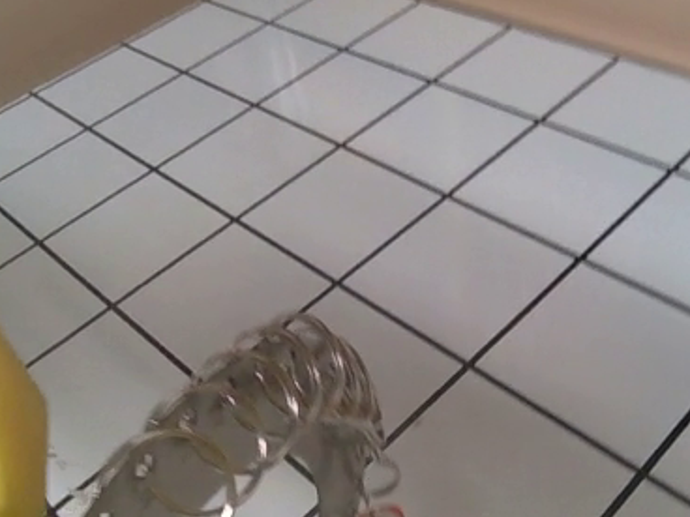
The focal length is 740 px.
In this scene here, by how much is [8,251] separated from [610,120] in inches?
16.72

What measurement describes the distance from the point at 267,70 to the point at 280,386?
540 millimetres

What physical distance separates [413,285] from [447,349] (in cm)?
5.2

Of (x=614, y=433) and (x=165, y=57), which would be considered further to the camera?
(x=165, y=57)

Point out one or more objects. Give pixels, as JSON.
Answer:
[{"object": "thin round silvery metal keyring", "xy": [284, 377]}]

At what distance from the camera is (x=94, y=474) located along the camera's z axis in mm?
366

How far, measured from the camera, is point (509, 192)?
480 mm

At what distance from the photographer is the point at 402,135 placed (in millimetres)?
544

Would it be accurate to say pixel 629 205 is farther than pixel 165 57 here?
No

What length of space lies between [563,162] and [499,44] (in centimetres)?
16.6

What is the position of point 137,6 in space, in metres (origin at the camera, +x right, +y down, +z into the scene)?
(-0.218, -0.263, 0.805)

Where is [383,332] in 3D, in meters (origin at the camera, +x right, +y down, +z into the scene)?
(0.021, 0.041, 0.408)

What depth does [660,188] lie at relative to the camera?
461mm

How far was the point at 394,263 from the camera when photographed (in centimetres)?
44.8

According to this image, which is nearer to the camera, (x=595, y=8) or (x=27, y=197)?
(x=27, y=197)

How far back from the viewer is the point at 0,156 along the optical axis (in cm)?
61.0

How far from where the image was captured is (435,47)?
0.63 m

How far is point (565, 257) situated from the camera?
0.43m
